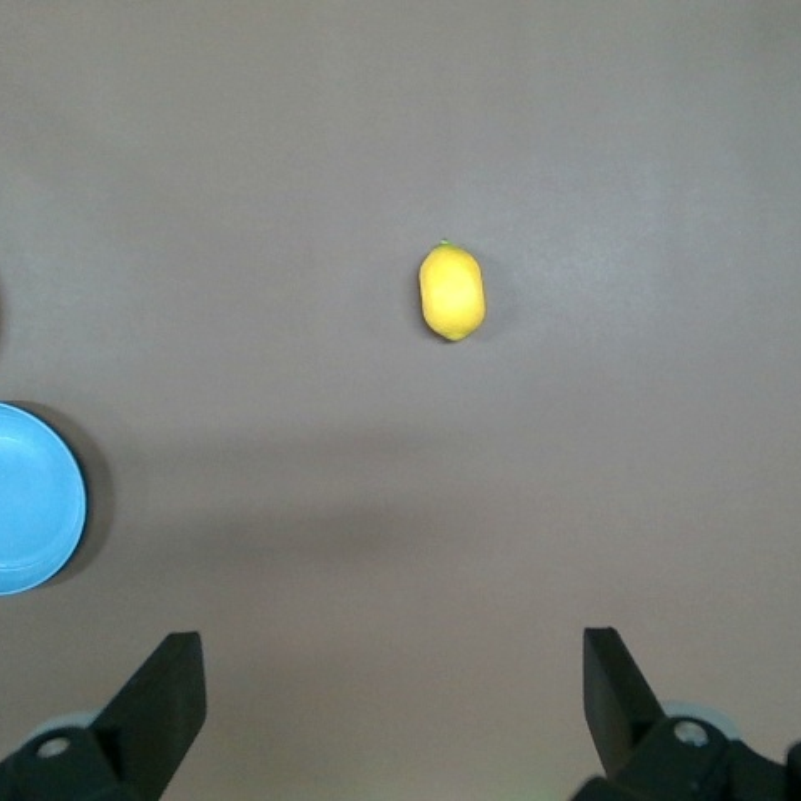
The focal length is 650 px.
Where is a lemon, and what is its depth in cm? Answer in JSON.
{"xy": [451, 276], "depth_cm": 56.6}
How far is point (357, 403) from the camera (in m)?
0.639
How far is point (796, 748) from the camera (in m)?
0.099
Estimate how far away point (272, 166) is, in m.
0.617
